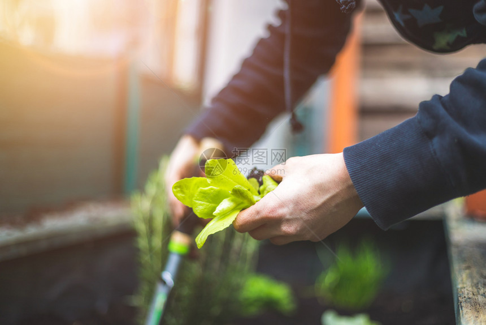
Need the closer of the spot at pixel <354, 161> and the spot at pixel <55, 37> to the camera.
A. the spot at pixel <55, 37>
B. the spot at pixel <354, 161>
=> B.
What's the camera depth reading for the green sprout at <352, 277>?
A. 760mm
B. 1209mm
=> A.
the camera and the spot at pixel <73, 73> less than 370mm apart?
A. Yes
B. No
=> B.
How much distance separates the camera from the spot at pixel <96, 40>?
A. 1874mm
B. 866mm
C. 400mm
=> B.
